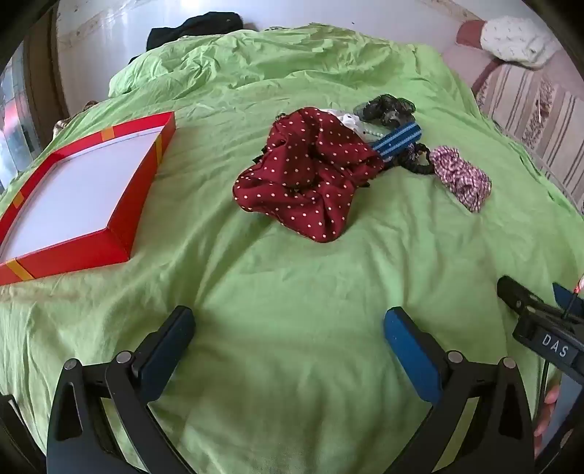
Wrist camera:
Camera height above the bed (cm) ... 10
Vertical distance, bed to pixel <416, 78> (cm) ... 8
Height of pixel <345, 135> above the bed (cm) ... 4
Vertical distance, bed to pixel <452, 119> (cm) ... 2
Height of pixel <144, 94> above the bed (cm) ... 5
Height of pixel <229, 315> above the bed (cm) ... 0
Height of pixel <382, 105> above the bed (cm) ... 3
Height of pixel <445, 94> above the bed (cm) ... 7
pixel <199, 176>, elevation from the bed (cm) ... 0
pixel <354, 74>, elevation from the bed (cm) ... 5
